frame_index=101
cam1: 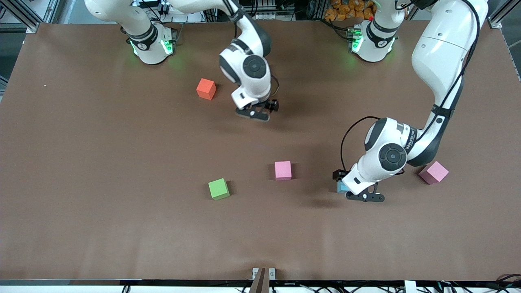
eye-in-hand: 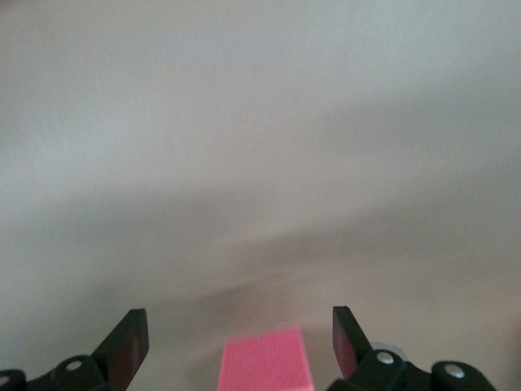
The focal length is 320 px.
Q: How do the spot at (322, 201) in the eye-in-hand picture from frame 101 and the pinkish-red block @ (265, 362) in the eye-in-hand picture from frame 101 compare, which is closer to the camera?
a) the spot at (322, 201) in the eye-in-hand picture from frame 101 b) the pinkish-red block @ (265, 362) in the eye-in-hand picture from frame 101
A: b)
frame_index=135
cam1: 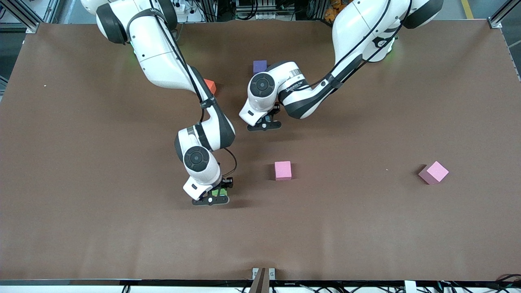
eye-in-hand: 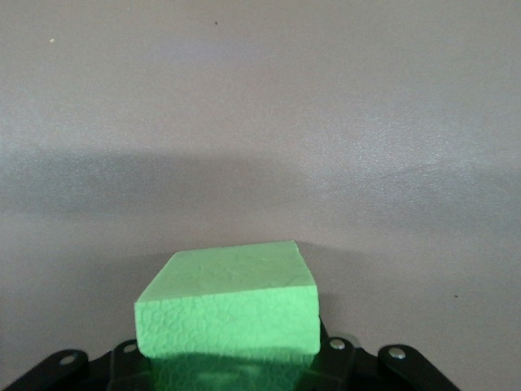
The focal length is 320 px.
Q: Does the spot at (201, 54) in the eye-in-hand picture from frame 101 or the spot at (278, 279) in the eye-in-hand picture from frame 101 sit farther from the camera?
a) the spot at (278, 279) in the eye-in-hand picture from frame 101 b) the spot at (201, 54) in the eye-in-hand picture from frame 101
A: a)
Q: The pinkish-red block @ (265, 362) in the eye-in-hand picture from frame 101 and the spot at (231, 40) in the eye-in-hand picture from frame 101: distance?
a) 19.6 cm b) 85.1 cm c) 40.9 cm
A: a)
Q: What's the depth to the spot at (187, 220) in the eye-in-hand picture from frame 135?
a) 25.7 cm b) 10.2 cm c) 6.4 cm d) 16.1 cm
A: d)
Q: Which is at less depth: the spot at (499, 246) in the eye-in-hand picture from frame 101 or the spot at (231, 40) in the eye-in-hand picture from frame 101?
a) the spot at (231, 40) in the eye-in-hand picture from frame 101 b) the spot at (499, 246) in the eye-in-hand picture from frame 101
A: a)
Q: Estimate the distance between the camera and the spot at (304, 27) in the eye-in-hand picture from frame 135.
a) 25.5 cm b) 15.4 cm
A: b)
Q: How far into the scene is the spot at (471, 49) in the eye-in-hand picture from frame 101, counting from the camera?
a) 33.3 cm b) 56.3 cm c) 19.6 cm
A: c)
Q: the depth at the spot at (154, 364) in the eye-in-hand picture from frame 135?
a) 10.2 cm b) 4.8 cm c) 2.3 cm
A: a)
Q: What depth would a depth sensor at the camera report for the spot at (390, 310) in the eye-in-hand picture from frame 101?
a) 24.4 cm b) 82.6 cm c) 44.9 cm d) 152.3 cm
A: a)
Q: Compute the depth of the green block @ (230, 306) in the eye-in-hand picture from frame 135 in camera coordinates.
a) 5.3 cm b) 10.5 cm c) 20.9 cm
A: b)
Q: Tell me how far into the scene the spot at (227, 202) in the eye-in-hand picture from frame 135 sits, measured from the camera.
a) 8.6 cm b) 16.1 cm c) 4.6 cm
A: b)
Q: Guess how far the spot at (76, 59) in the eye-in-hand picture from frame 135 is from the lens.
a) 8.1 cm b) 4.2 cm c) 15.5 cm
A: c)
